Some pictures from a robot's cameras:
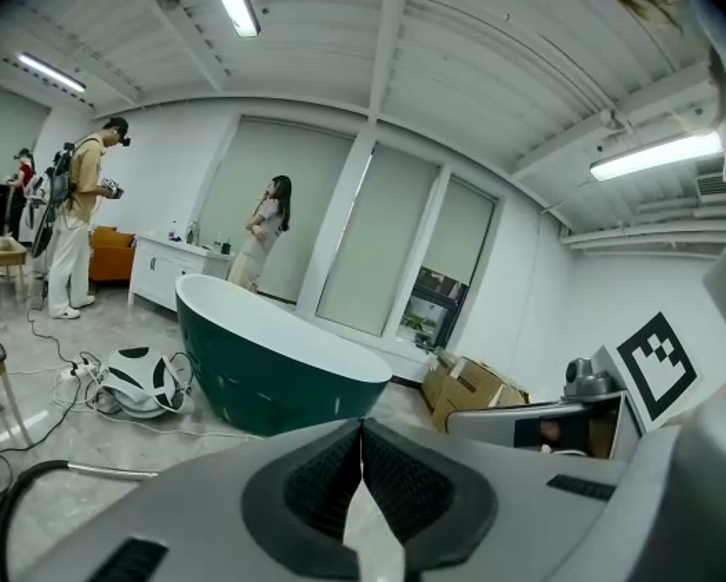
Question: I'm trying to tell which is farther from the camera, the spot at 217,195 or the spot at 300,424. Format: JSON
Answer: {"value": "spot at 217,195"}

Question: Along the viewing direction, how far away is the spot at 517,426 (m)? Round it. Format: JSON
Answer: {"value_m": 0.1}

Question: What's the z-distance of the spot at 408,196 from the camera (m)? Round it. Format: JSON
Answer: {"value_m": 2.3}

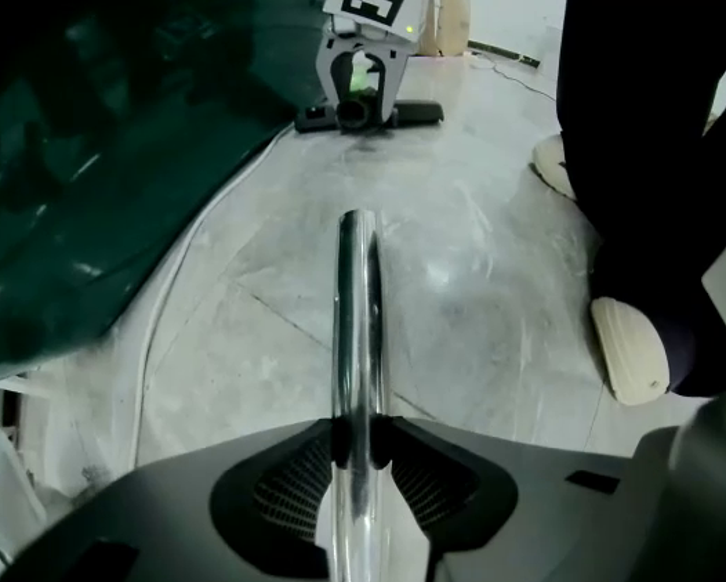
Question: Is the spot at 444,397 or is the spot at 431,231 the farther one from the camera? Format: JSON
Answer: {"value": "spot at 431,231"}

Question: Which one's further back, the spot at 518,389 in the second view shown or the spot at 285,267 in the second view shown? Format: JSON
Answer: {"value": "spot at 285,267 in the second view shown"}

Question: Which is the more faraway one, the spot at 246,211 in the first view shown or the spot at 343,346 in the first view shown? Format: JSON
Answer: {"value": "spot at 246,211 in the first view shown"}

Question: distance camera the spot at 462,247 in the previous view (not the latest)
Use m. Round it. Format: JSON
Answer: {"value_m": 2.4}

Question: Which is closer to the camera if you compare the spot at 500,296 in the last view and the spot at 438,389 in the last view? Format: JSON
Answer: {"value": "spot at 438,389 in the last view"}

